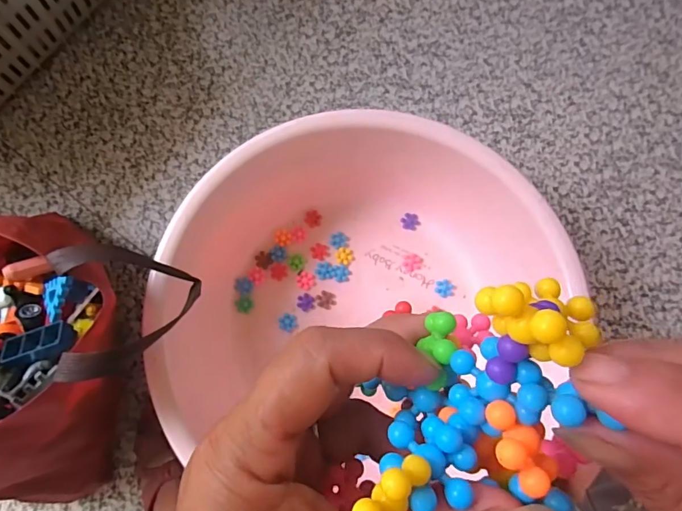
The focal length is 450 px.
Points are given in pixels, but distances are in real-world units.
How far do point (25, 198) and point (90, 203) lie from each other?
0.110m

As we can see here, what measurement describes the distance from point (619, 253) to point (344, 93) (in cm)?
50.1

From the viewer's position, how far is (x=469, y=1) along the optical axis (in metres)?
0.792

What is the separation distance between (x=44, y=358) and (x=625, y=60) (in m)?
0.958

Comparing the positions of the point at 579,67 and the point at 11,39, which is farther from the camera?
the point at 579,67

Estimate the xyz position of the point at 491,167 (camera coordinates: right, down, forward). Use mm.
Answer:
(180, -107, 548)

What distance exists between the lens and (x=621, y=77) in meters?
0.777

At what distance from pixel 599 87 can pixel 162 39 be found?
29.45 inches

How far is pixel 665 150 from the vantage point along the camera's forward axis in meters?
0.748

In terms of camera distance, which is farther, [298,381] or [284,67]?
[284,67]

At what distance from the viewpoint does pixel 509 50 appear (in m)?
0.774

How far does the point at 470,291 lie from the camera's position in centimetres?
66.7

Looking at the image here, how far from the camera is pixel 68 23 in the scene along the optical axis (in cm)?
71.4

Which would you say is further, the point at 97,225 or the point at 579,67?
the point at 579,67

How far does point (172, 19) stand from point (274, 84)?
0.223 m

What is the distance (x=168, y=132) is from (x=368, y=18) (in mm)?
395

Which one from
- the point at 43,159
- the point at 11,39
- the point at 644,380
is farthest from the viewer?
the point at 43,159

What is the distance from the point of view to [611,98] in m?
0.766

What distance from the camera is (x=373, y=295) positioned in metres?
0.676

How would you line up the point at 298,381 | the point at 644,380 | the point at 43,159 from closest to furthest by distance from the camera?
1. the point at 644,380
2. the point at 298,381
3. the point at 43,159

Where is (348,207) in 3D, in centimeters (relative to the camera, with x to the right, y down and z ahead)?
(0.9, -7.4, 67.9)

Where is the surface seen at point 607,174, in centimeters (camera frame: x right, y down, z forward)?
(42.4, -13.1, 73.7)

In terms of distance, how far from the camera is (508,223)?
581mm
